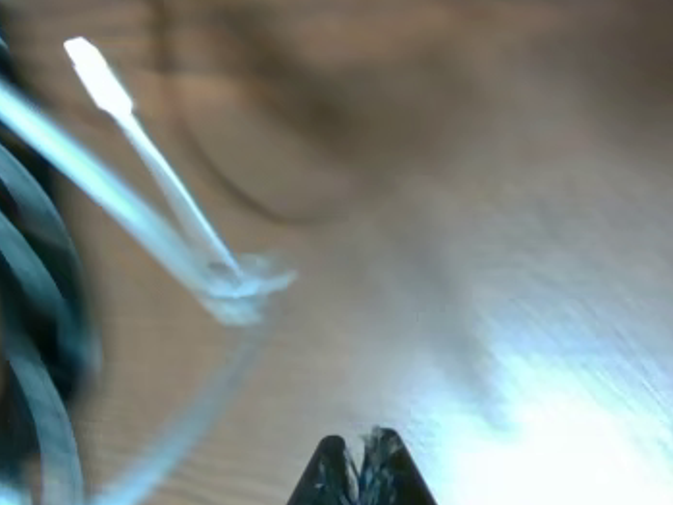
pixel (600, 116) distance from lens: 16.7 centimeters.
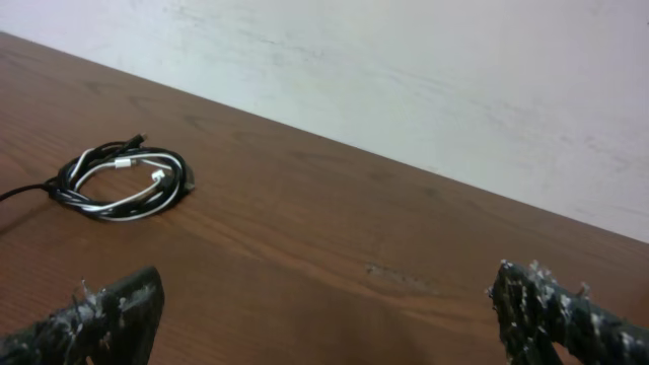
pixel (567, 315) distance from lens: 6.6 centimeters.
